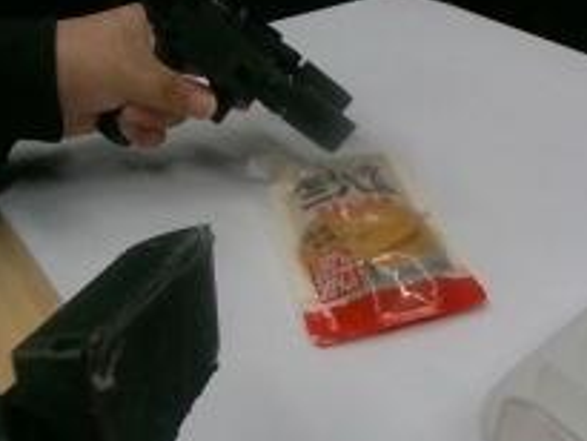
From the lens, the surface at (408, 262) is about 32.1 cm away.
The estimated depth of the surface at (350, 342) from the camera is 30.1 cm.
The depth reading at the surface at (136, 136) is 40.7 cm.
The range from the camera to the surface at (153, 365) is 7.7 cm.
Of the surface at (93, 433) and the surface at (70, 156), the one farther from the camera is the surface at (70, 156).
